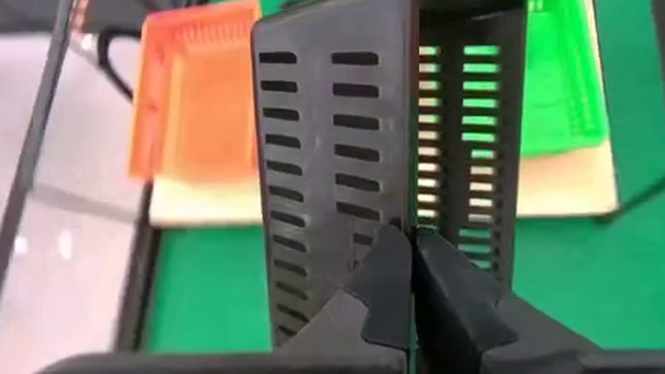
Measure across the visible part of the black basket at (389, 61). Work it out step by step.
Physical span: about 8.4 cm
Opposite edges: (257, 147), (519, 134)
Span in pixels = sqrt((519 - 257)^2 + (147 - 134)^2) = 262 px
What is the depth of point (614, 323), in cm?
38.2
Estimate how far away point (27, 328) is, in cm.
127.5
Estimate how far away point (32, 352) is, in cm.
125.0
